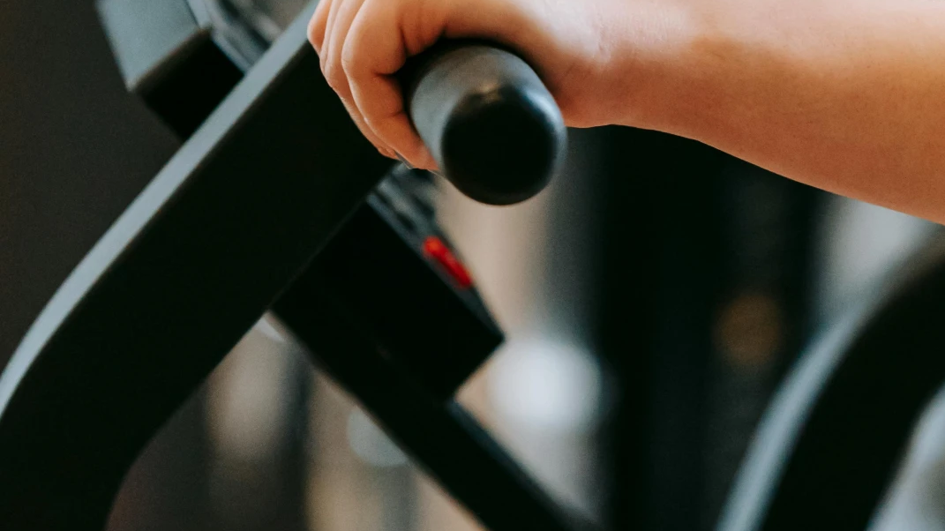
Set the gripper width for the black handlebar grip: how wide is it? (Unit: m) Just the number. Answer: 0.032
